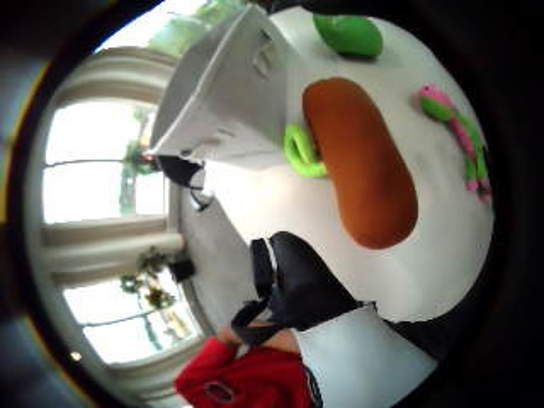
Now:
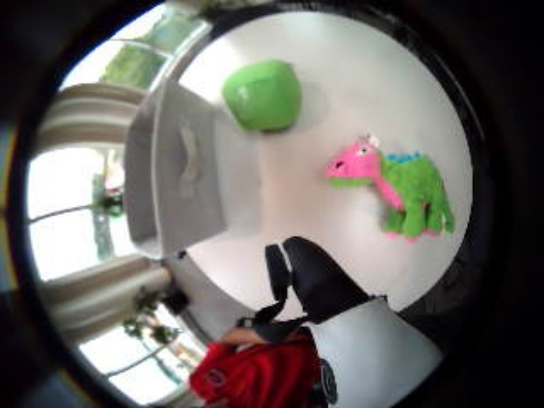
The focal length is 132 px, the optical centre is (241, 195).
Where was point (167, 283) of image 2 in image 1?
[179, 249]
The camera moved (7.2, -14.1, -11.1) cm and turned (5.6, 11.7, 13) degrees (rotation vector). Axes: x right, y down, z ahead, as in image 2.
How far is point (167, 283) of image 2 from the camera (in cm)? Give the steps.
In image 1: (179, 249)
Lens distortion: too large to triangulate
Depth ≈ 156.1 cm
